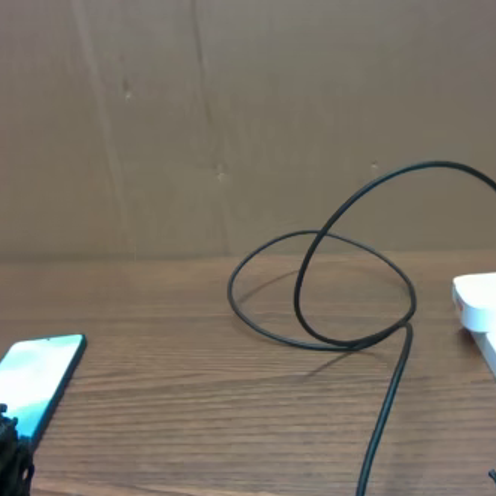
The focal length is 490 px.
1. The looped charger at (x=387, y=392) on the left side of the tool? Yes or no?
No.
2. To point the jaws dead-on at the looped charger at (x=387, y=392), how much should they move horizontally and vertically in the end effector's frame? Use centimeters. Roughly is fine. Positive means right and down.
9, 18
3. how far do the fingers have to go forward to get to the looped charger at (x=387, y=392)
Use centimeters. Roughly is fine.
23
